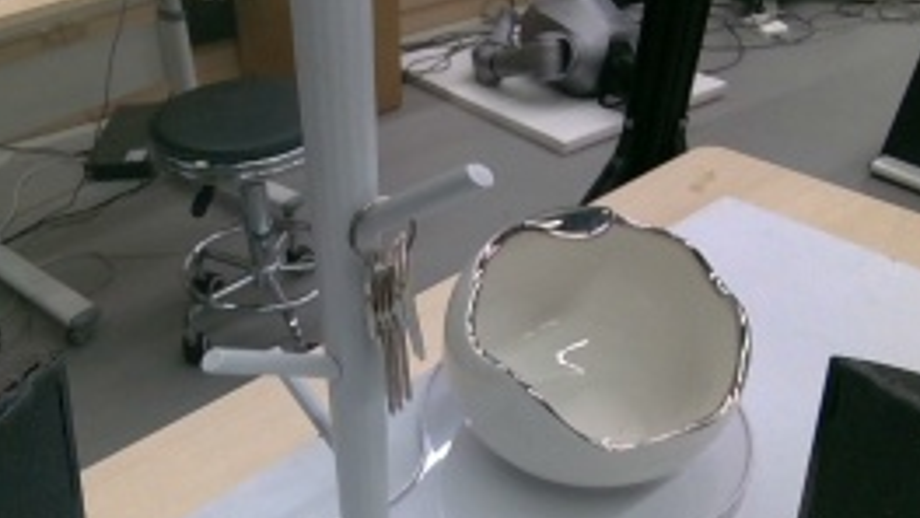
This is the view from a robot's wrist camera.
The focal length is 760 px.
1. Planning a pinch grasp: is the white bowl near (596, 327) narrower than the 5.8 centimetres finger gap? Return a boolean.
False
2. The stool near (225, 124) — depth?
Around 122.8 centimetres.
